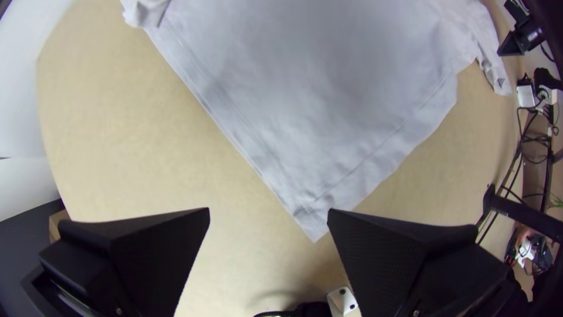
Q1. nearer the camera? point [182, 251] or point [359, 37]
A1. point [182, 251]

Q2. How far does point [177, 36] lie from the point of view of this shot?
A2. 16.7 cm, roughly.

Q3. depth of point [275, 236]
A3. Point [275, 236] sits about 19.0 cm away.

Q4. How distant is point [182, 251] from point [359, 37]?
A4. 22.8 cm or so.

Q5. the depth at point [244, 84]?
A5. 17.3 cm from the camera.

